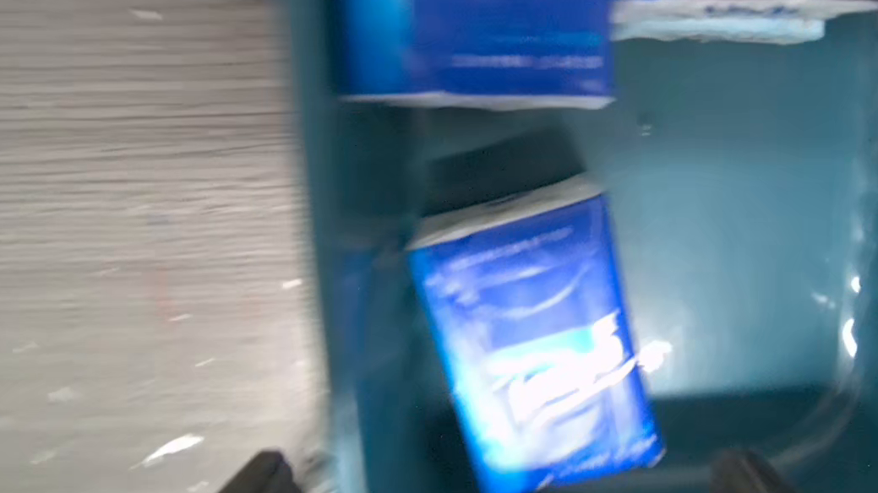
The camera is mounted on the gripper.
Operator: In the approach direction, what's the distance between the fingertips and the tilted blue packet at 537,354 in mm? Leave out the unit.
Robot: 43
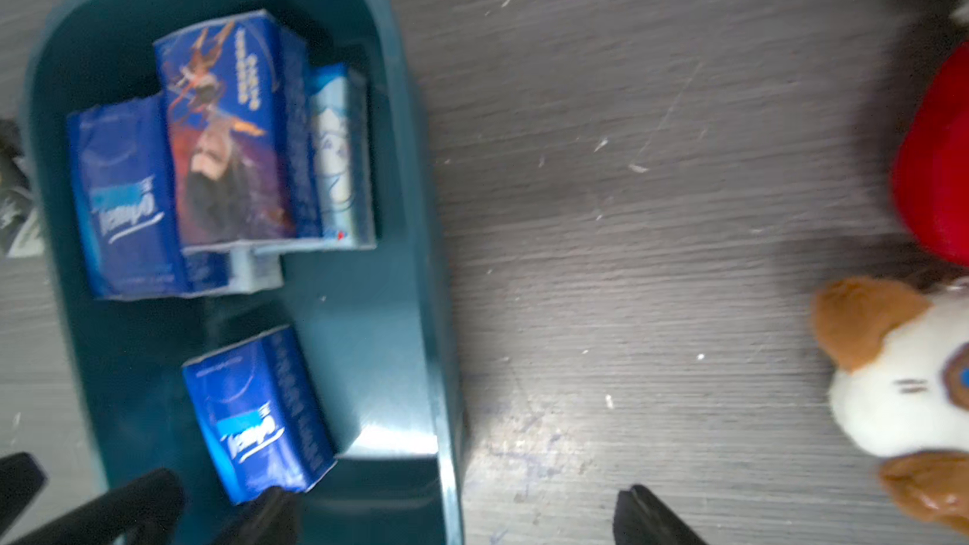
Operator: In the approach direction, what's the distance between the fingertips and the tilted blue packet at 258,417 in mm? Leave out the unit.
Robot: 77
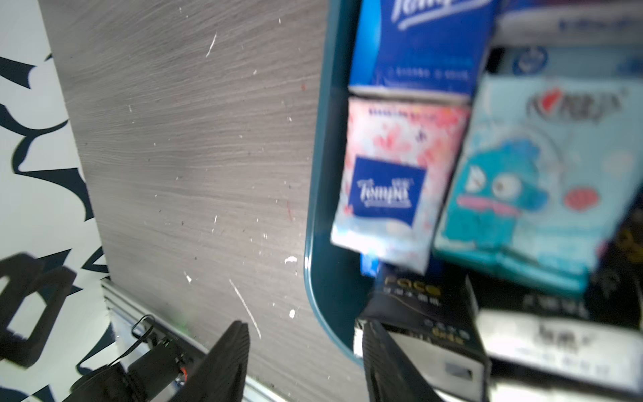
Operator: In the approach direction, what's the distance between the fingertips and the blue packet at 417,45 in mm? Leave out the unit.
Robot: 45
